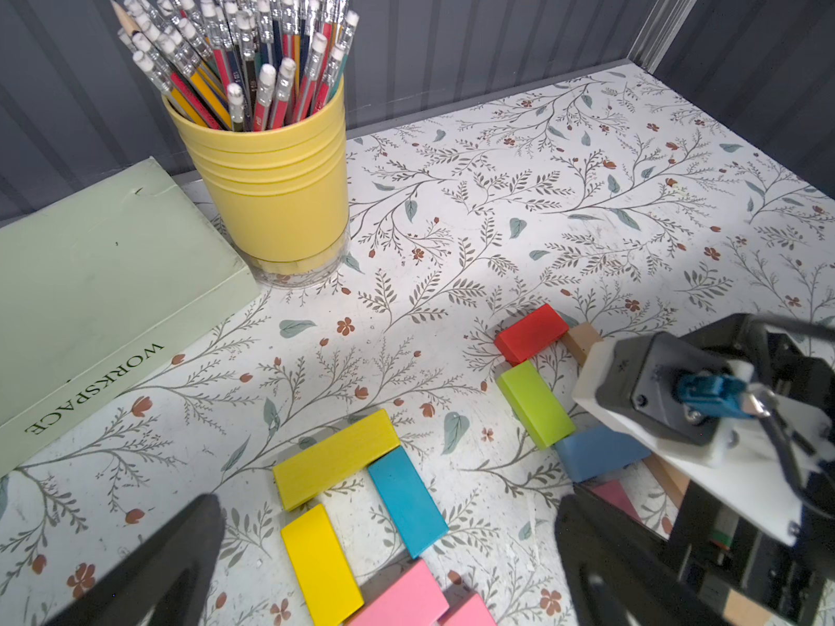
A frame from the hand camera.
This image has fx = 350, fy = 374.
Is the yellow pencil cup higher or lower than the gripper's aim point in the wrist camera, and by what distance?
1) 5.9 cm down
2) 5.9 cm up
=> 2
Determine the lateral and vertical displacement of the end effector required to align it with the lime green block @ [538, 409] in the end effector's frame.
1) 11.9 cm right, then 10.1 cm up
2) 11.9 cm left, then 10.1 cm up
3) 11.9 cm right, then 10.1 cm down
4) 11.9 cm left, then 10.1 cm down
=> 3
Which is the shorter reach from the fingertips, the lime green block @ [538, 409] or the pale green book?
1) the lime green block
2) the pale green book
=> 1
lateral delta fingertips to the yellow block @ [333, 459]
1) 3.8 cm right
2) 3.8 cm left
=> 2
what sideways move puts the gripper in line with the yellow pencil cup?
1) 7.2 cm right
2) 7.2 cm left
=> 2
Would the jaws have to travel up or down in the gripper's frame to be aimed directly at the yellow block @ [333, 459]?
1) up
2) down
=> 2
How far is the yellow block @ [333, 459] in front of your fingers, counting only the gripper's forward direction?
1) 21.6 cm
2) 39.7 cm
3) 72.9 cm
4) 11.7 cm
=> 4
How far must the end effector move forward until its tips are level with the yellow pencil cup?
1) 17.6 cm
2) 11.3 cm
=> 1
